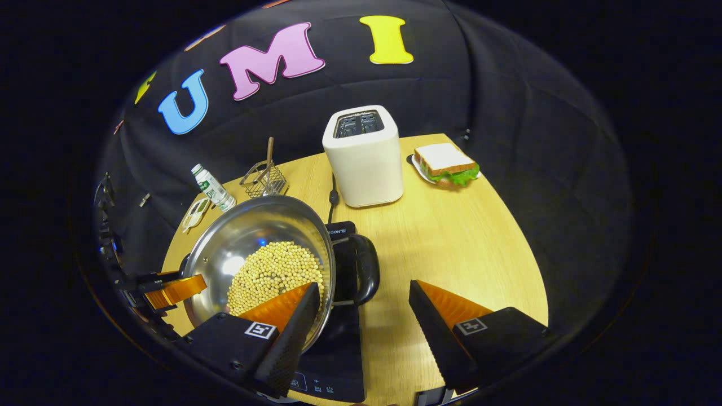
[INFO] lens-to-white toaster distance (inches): 10.1
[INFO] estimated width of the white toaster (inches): 4.6
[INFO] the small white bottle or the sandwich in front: sandwich
